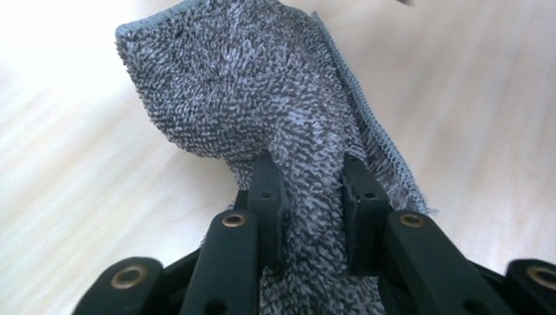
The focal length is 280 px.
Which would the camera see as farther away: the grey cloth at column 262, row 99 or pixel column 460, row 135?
Pixel column 460, row 135 is farther.
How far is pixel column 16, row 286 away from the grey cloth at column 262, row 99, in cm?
That's roughly 16.0cm.
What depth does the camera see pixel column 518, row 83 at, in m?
Its depth is about 0.224m.
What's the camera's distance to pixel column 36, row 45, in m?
Roughly 0.198m from the viewpoint.
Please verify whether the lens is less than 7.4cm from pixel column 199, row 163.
No
